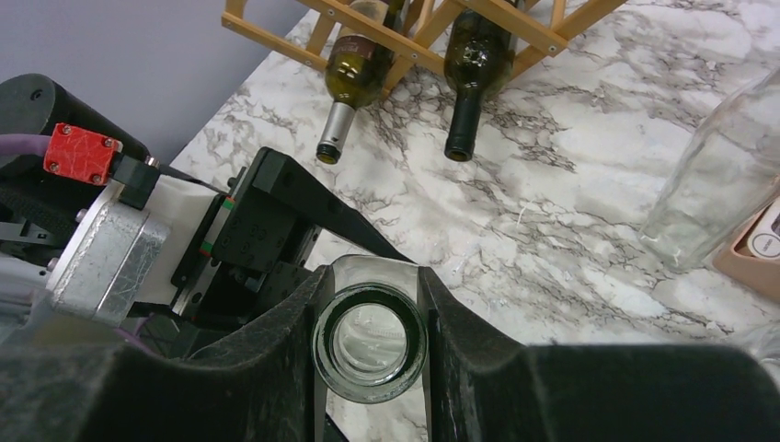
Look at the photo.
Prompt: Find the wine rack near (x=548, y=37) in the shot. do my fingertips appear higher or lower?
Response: Lower.

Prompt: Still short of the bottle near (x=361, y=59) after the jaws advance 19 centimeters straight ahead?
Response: Yes.

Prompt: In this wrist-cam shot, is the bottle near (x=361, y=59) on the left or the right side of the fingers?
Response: Left.

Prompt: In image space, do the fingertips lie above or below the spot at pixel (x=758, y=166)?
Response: Below.

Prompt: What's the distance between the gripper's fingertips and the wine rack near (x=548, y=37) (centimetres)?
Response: About 35.5 centimeters.

